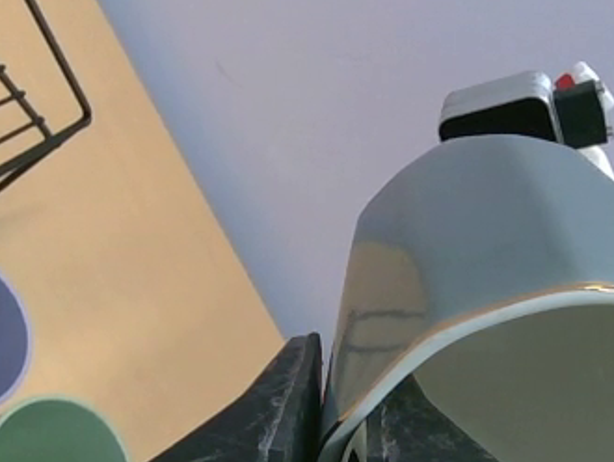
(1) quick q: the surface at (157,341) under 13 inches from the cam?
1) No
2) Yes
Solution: 1)
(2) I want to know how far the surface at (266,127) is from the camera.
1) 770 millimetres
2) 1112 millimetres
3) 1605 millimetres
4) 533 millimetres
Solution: 1)
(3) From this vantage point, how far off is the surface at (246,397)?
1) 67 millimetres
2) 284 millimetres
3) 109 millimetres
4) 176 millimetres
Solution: 3)
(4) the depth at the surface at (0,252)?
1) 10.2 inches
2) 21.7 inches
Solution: 2)
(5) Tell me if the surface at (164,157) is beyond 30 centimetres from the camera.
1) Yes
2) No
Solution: 1)
